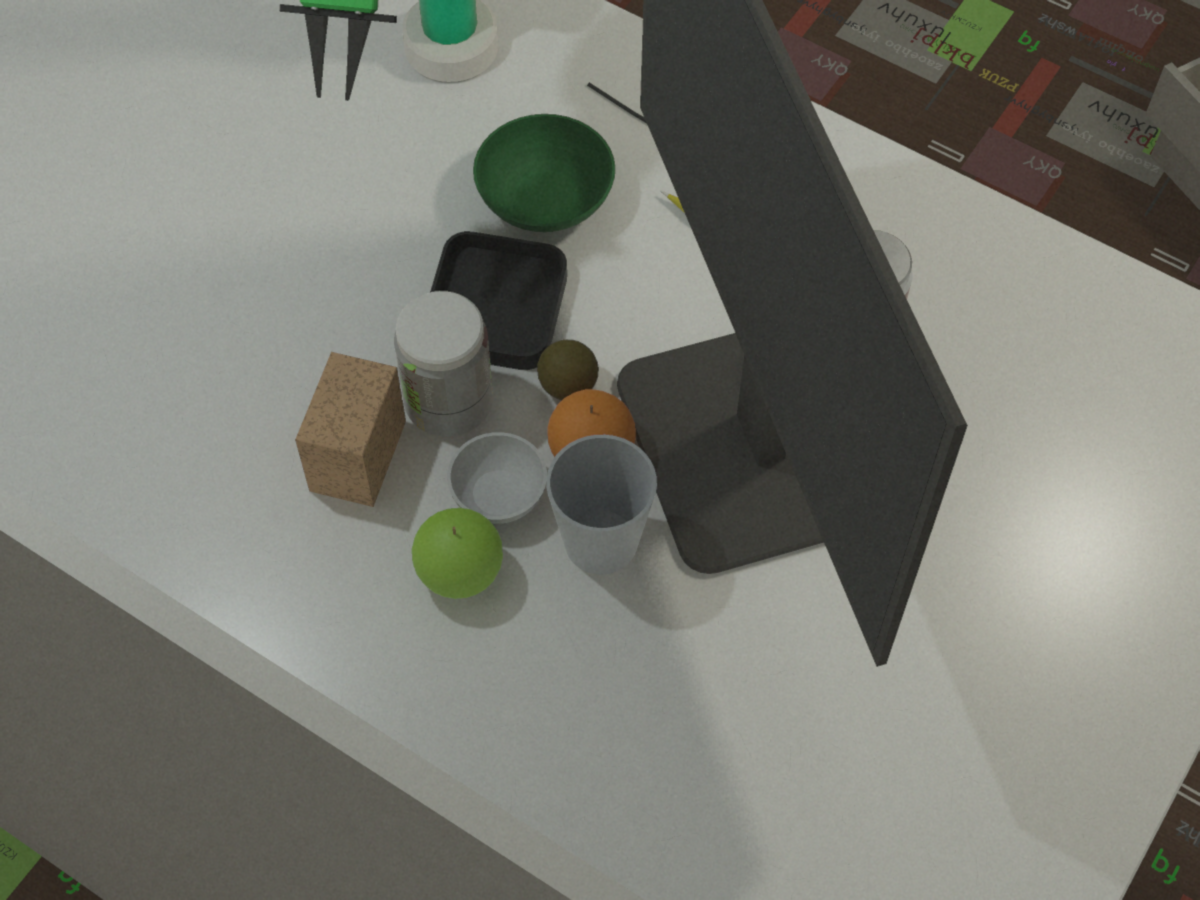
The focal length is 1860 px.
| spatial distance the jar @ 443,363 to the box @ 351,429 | 9 centimeters |
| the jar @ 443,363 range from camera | 153 centimeters |
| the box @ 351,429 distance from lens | 153 centimeters |
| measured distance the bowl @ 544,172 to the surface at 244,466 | 41 centimeters |
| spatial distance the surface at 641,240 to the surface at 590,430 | 26 centimeters |
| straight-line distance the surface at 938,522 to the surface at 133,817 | 73 centimeters |
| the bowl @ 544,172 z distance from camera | 177 centimeters |
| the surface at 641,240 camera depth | 174 centimeters |
